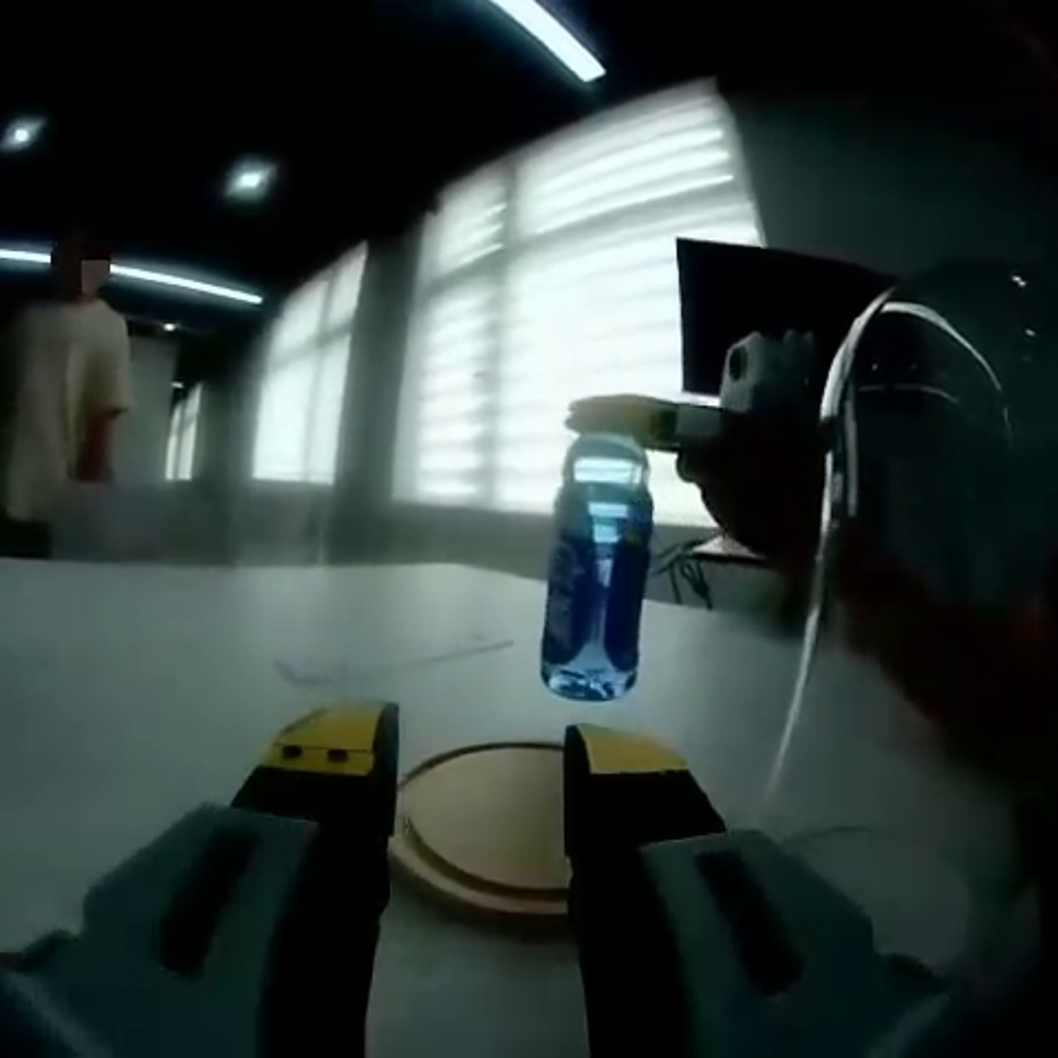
**Question:** How wide is the blue Mizone bottle from the gripper's point of view?
[A] 0.124 metres
[B] 0.063 metres
**Answer:** B

**Question:** Could you tell me how long the blue Mizone bottle is in the real world?
[A] 0.288 metres
[B] 0.108 metres
[C] 0.176 metres
[D] 0.066 metres
**Answer:** C

**Question:** Which of the two, the round wooden coaster or the blue Mizone bottle, is further from the camera?
[A] the blue Mizone bottle
[B] the round wooden coaster
**Answer:** A

